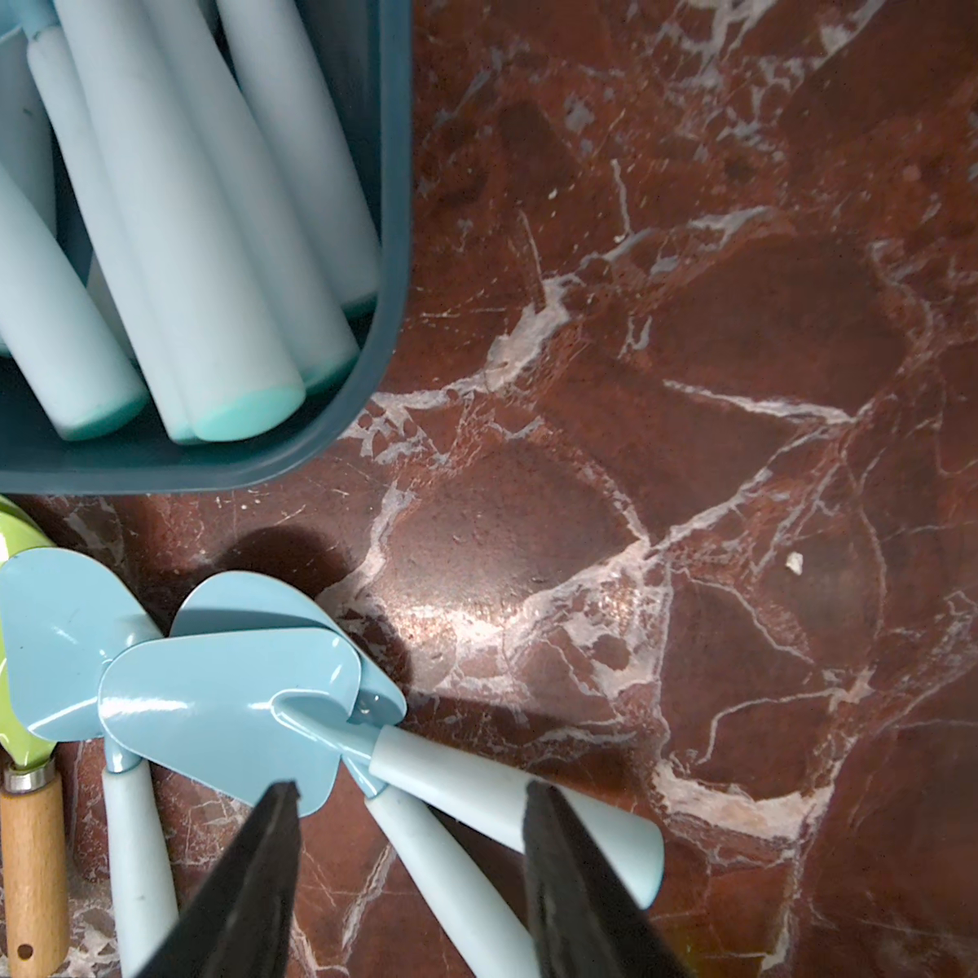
> How far forward is the white handle at <487, 935>, measured from the fingertips along where the gripper points? Roughly is fine. Answer in a sentence.
The white handle at <487, 935> lies ahead of the gripper tips, along the gripper axis, by 2 in.
> For alignment with the white handle at <487, 935>, would you move the gripper left or right? Answer in a sentence.
The lateral correction needed for the white handle at <487, 935> is to the right.
> on the wrist cam picture how far up or down is the white handle at <487, 935> from where the fingers aim
Roughly is fine. Answer in a sentence.
The up/down offset of the white handle at <487, 935> from the tool axis, in the end effector's frame, is 6 in down.
